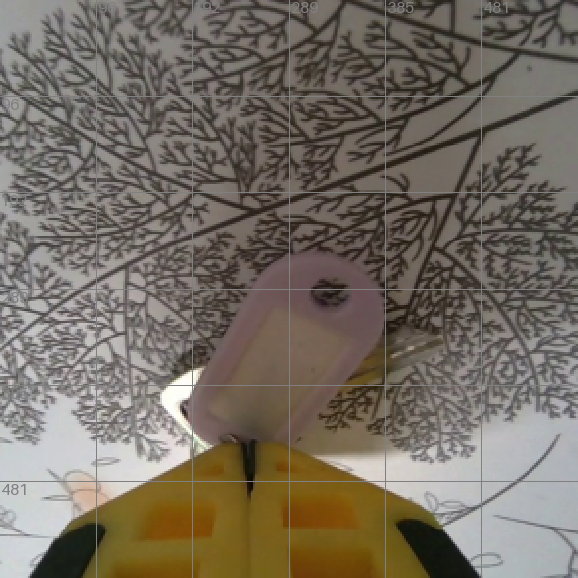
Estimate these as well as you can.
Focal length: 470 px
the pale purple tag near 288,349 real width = 0.9 in
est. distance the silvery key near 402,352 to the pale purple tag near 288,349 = 0.8 in
